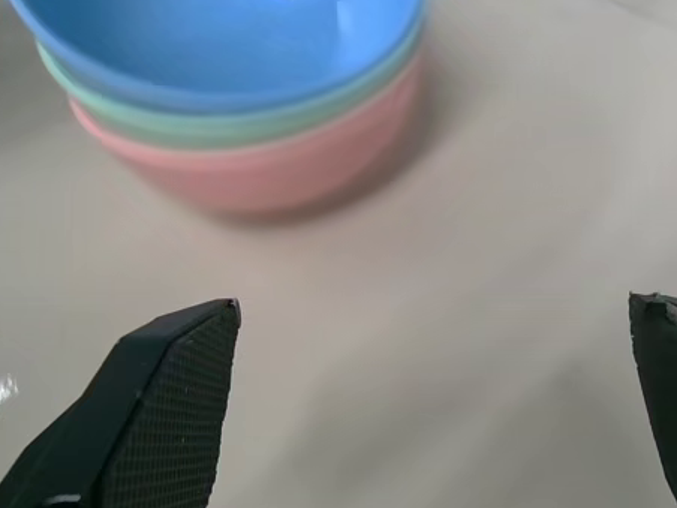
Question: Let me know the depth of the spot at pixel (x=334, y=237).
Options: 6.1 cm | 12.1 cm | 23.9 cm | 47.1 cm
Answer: 23.9 cm

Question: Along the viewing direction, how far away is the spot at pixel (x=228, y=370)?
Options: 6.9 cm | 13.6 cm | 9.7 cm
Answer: 9.7 cm

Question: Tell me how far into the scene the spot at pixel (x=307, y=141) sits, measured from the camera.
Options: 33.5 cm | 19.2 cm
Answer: 19.2 cm

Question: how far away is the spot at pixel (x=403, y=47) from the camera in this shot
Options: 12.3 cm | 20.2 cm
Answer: 20.2 cm

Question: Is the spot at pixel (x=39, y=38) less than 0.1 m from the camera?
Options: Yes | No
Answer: No

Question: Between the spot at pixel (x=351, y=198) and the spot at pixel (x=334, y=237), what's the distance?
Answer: 2.1 cm.

